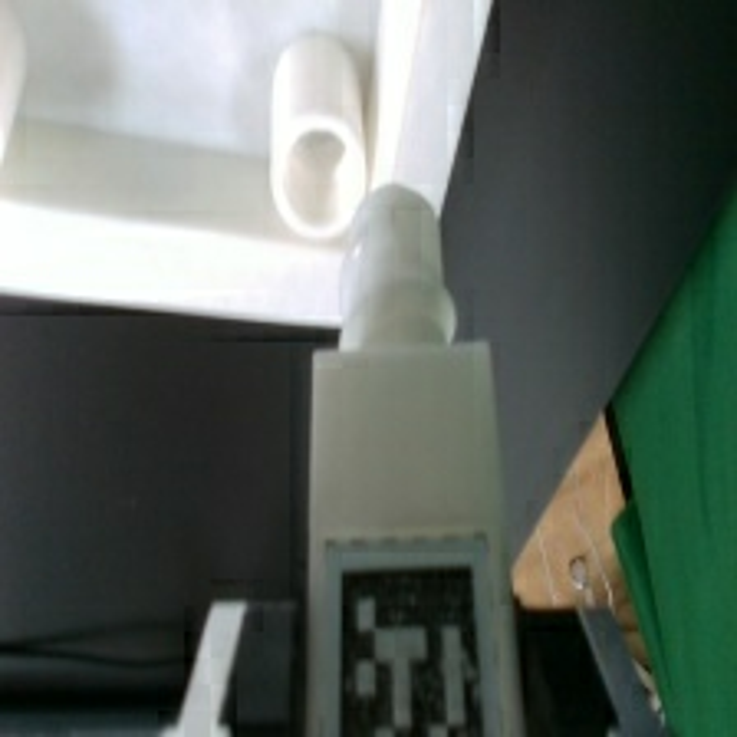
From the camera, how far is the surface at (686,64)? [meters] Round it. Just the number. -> 0.21
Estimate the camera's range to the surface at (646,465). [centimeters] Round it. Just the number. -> 42
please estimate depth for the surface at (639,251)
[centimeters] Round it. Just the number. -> 26
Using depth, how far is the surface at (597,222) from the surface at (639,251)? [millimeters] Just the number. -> 31
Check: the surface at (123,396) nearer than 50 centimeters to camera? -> Yes
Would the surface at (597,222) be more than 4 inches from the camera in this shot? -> Yes
